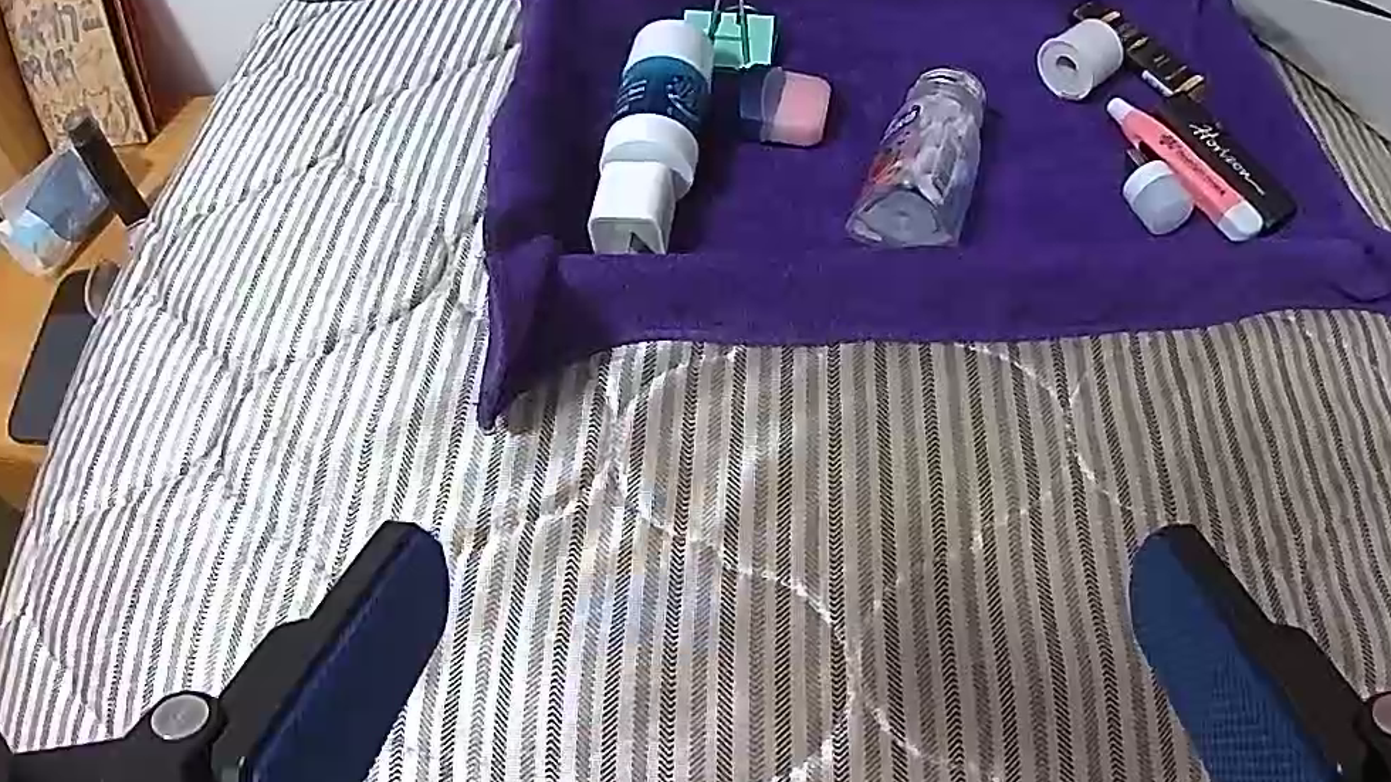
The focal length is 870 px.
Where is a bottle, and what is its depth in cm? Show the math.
Location: (917, 190)
Edges: (882, 144), (974, 181)
Size in pixels = √((974 - 882)² + (181 - 144)²) = 99 px
Real size ≈ 3.7 cm
Depth = focal length · real size / size in pixels = 870 · 3.7 / 99 = 32.5 cm
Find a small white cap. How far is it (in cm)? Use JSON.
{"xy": [1161, 203], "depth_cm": 32.1}
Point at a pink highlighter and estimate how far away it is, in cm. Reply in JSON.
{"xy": [1146, 132], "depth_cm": 35.5}
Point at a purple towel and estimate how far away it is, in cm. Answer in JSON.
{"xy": [1052, 254], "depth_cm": 28.3}
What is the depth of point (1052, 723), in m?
0.221
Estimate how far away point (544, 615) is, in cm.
24.1
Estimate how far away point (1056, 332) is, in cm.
30.2
